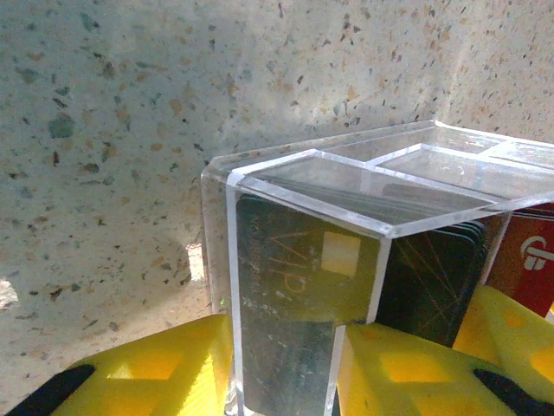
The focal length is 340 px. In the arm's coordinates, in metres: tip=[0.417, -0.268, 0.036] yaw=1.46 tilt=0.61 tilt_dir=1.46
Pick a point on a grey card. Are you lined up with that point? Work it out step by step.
Grey card: pixel (286, 269)
Going straight down, the gripper lands at: (281, 331)
Error right in the image ≈ 0.003 m
Error up in the image ≈ 0.018 m
Image right, in the arm's axes = (cos(yaw), sin(yaw)) = (cos(1.46), sin(1.46)) = (0.111, 0.994)
Image up, in the arm's axes = (-sin(yaw), cos(yaw)) = (-0.994, 0.111)
Move = error right · image right + error up · image up = 0.003 · (0.111, 0.994) + 0.018 · (-0.994, 0.111) = (-0.018, 0.005) m
New position = tip + move = (0.417, -0.268) + (-0.018, 0.005) = (0.399, -0.263) m
Length of the move = √((-0.018)² + 0.005²) = 0.019 m
Lined up (within 0.02 m)? 0.019 < 0.02, so yes
